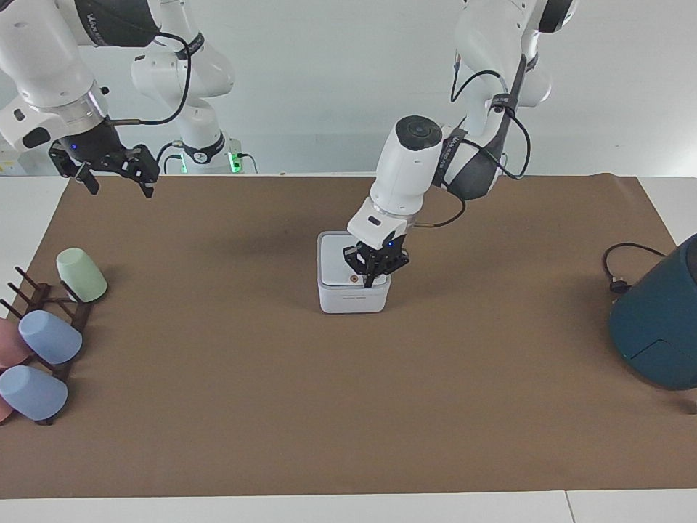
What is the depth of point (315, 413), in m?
0.865
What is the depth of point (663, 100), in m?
1.822
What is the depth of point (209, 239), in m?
1.110
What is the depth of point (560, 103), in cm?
182.4
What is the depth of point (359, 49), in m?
1.601
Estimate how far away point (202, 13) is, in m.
1.480
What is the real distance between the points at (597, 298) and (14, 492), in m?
1.229
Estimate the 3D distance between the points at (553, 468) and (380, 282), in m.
0.464
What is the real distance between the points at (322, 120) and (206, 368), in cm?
124.3
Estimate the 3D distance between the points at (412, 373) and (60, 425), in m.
0.687
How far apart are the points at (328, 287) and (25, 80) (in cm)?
57.5
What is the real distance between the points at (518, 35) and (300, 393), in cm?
74.7
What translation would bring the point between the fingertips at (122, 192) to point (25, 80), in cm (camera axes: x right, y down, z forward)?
0.6, -9.1, -23.8
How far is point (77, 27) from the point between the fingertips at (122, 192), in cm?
27.0
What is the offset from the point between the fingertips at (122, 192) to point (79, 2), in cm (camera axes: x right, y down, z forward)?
6.0, -18.7, -22.4
